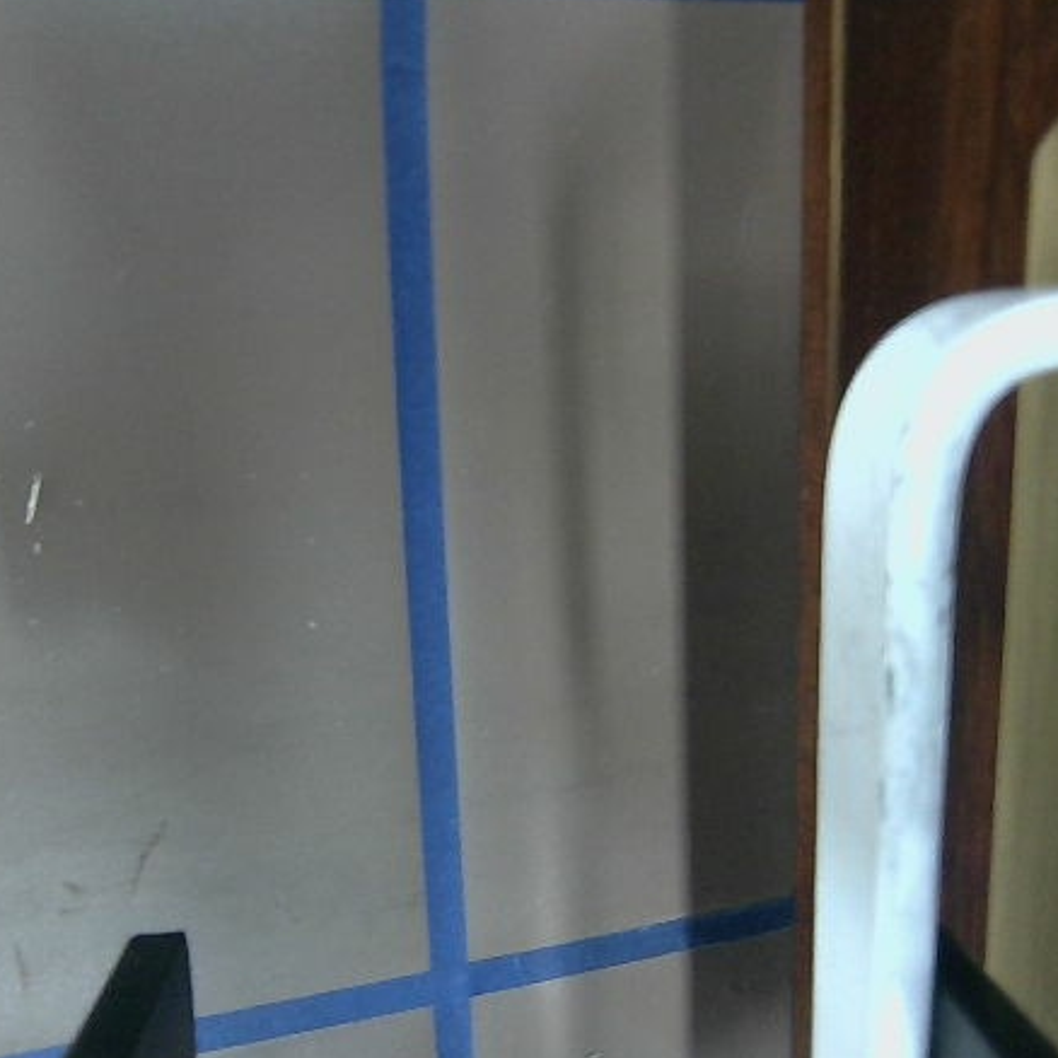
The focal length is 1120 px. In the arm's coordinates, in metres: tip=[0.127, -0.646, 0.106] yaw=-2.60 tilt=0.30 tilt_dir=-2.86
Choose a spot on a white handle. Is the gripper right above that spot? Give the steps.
White handle: at (890, 694)
Going straight down, the gripper lands at: (358, 708)
Offset right in the image ~ 0.026 m
Offset up in the image ~ 0.049 m
Image right, in the arm's axes = (cos(yaw), sin(yaw)) = (cos(-2.60), sin(-2.60)) = (-0.857, -0.516)
Image up, in the arm's axes = (-sin(yaw), cos(yaw)) = (0.516, -0.857)
Move = offset right * image right + offset up * image up = 0.026 * (-0.857, -0.516) + 0.049 * (0.516, -0.857) = (0.003, -0.055) m
Target = tip + move = (0.127, -0.646) + (0.003, -0.055) = (0.130, -0.701) m
Length of the move = sqrt(0.003**2 + (-0.055)**2) = 0.055 m
Lined up (within 0.02 m)? 0.055 >= 0.02, so no
